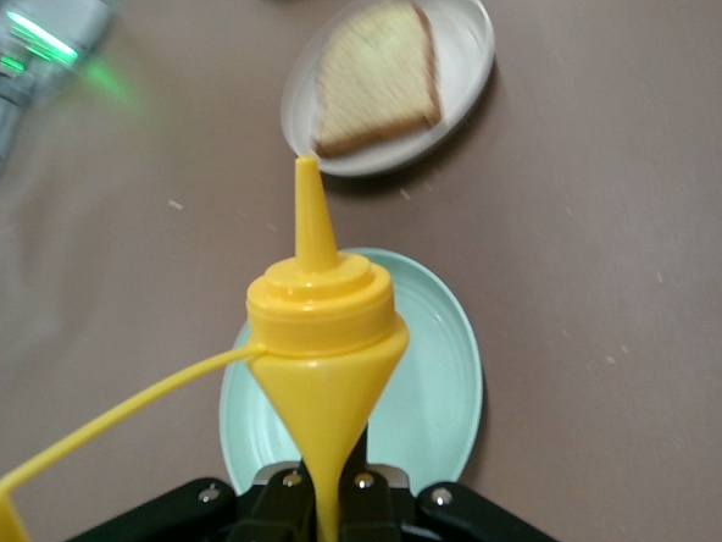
What's the camera's distance to the plate seen at (465, 66)? Write numbers in words.
thirty-eight centimetres
How far off is the plate seen at (465, 66) from the slice seen at (371, 81)? Write numbers in words.
eight centimetres
Estimate how far from the lens the bottle seen at (325, 333) is. Write numbers in words.
eleven centimetres
Find the depth of the point at (640, 415). Write numbers in words.
twenty-four centimetres
Estimate depth: the point at (627, 244). Write numbers in words.
twenty-eight centimetres
In this photo, does the slice seen at (371, 81) lie less than 30 centimetres from the point the shot was taken from? Write 1 for yes and 0 for no.
0
